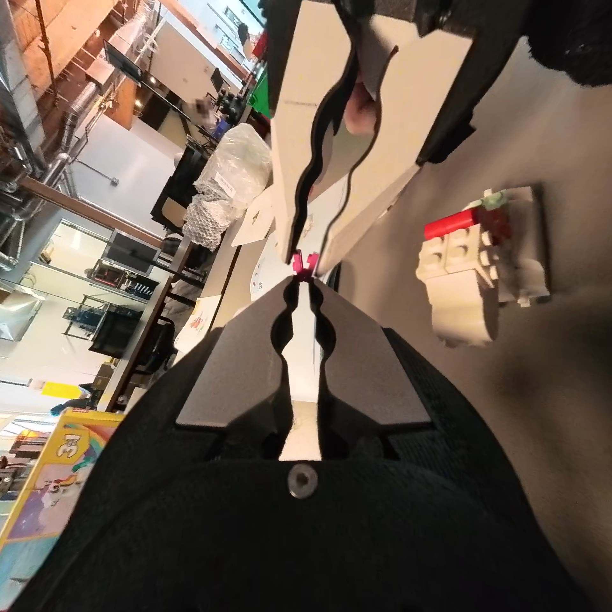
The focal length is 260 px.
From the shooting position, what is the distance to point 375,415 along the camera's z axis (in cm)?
6.6

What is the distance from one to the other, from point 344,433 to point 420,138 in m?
0.111

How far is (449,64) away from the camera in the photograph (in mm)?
92

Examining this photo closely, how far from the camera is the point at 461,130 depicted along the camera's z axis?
5.41 inches

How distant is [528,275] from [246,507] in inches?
5.30

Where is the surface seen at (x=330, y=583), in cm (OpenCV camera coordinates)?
(0.4, 4.2, 3.9)

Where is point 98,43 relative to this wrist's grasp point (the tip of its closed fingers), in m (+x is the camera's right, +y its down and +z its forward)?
(-3.848, -4.835, 4.598)

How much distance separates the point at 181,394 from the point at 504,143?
0.218 meters

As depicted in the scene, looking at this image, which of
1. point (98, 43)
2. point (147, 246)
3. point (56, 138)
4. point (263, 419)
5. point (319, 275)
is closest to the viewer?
point (263, 419)

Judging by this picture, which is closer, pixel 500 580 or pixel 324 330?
pixel 500 580

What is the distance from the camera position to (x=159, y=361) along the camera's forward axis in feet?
8.460

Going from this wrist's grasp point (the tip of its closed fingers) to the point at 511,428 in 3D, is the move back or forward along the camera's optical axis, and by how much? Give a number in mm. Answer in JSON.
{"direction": "back", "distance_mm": 46}

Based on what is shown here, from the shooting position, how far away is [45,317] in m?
4.771

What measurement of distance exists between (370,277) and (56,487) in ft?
1.201

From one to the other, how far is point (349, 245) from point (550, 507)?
0.124 metres

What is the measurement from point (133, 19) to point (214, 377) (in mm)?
7952

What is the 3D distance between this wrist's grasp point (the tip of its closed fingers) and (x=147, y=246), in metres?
2.122

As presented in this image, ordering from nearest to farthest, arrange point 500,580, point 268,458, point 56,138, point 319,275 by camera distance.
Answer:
point 500,580, point 319,275, point 268,458, point 56,138

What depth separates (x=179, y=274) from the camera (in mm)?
2065

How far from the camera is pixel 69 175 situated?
14.948 ft

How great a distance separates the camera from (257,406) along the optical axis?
0.222 feet

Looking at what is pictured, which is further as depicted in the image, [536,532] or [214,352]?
[214,352]

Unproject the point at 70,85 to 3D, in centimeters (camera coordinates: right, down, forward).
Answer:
(-403.6, -377.9, 440.3)

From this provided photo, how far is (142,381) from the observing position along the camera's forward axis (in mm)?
4328

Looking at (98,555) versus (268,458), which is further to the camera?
(268,458)

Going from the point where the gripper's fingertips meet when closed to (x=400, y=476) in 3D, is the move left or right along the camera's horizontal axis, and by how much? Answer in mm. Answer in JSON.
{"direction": "right", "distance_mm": 19}

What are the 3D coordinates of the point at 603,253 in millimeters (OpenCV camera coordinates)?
(122, -21, 105)
